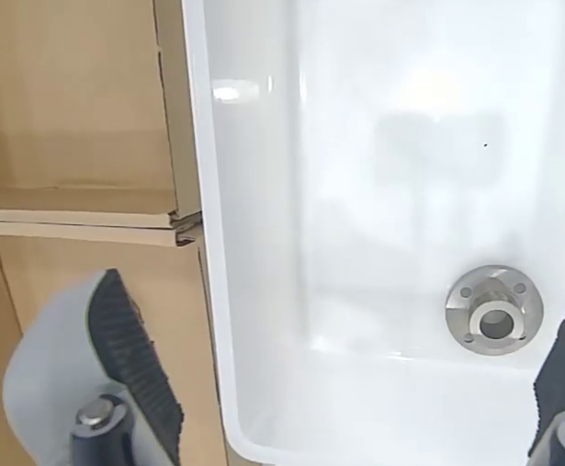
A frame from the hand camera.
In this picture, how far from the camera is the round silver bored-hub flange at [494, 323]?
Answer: 23.4 cm
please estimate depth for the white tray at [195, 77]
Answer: 17.6 cm
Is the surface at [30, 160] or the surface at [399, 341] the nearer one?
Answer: the surface at [399, 341]
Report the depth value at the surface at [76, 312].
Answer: 9.5 cm
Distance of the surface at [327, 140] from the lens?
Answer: 25.8 cm
